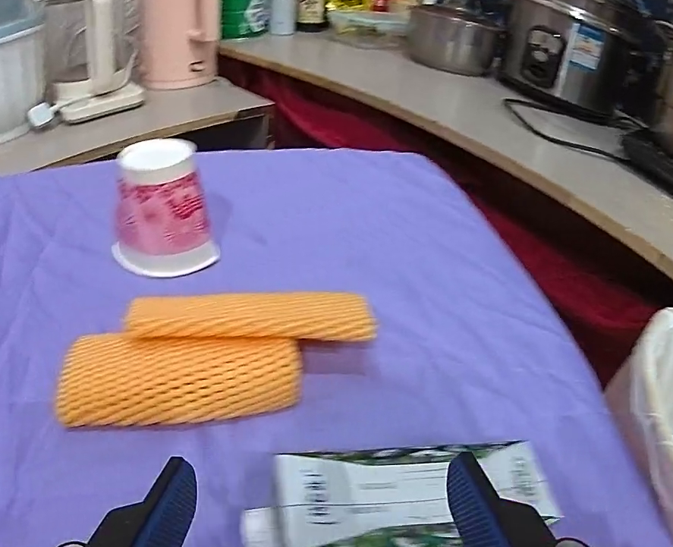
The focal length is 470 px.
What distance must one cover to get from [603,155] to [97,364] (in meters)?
0.67

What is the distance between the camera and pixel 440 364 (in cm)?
28.6

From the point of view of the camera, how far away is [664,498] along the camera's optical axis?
0.693ft

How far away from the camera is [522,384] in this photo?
0.28 meters

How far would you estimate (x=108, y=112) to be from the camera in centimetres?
63.5

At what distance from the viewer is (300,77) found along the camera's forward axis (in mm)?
694

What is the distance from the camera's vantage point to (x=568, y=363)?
305mm

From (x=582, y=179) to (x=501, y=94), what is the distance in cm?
31.6

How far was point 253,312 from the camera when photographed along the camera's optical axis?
0.813 ft

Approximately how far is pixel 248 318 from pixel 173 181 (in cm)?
10.7

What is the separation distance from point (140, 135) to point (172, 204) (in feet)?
1.22

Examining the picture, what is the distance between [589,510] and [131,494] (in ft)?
0.81

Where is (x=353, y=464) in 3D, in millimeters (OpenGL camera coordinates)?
(7, -76, -175)

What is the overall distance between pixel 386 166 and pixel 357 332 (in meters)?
0.29

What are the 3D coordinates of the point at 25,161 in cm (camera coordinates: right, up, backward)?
(-41.1, 16.5, -51.5)

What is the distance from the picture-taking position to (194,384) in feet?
0.73

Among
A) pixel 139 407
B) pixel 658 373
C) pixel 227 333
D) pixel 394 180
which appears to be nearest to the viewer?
pixel 139 407

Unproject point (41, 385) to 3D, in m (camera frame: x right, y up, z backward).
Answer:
(-0.172, -0.060, -0.227)

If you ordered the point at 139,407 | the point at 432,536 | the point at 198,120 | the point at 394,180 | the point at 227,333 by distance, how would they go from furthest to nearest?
1. the point at 198,120
2. the point at 394,180
3. the point at 227,333
4. the point at 139,407
5. the point at 432,536

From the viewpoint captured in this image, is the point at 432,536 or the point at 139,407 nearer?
the point at 432,536

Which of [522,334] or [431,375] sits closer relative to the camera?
[431,375]

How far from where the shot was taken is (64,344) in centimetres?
25.4

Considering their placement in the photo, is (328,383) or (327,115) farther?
(327,115)
